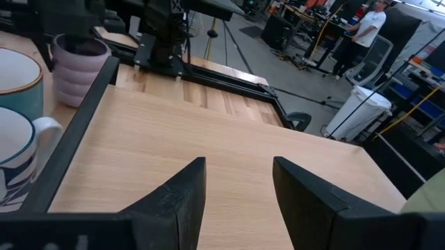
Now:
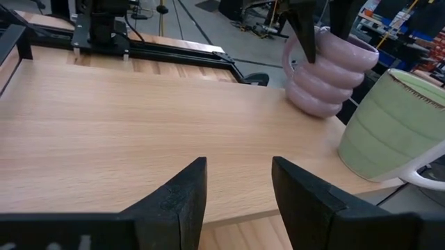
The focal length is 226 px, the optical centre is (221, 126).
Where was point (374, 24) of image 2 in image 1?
[422, 72]
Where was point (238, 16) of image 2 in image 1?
[279, 45]
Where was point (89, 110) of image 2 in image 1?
[159, 143]
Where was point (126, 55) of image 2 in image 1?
[178, 77]
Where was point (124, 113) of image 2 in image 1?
[189, 150]
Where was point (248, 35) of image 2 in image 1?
[286, 64]
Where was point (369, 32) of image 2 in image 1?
[416, 79]
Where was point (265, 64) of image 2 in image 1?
[300, 97]
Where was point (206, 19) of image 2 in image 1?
[247, 44]
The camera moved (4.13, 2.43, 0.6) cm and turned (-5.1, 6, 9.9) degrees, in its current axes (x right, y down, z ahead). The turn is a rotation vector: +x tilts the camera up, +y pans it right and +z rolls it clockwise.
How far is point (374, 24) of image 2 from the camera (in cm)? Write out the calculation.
Match in image 1: (422, 72)
Lens distortion: small
With the camera's turn undone = (422, 72) rotated by (5.1, -6, -9.9) degrees = (376, 25)
Disparity in x = 376 − 374 = 2 px, too small to triangulate
Depth ≈ 262.4 cm
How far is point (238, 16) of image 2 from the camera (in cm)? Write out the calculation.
Match in image 1: (279, 45)
Lens distortion: small
With the camera's turn undone = (279, 45) rotated by (5.1, -6, -9.9) degrees = (239, 16)
Disparity in x = 239 − 238 = 1 px, too small to triangulate
Depth ≈ 456.1 cm
